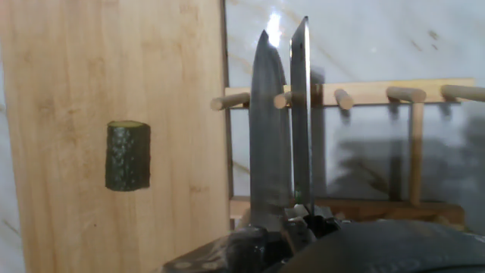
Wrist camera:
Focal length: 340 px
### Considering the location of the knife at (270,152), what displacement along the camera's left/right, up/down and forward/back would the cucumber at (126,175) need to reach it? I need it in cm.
13.2 centimeters right, 2.2 centimeters up, 1.0 centimeters back

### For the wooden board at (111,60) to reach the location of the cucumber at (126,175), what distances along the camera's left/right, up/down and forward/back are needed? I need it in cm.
2.1 centimeters right, 11.1 centimeters down, 1.9 centimeters back

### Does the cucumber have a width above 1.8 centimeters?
yes

